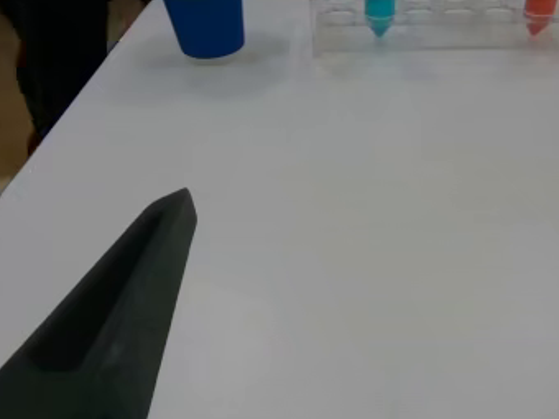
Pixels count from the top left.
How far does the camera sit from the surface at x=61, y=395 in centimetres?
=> 8.1 centimetres
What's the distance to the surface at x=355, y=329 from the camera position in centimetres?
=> 26.6 centimetres
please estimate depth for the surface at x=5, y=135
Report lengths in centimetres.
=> 187.1 centimetres
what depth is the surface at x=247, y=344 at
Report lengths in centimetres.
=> 26.8 centimetres
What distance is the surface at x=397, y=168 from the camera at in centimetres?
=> 36.1 centimetres
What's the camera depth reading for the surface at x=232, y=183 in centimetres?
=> 36.8 centimetres
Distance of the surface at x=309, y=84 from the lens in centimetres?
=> 46.0 centimetres
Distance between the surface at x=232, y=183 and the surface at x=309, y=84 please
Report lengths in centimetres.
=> 14.0 centimetres
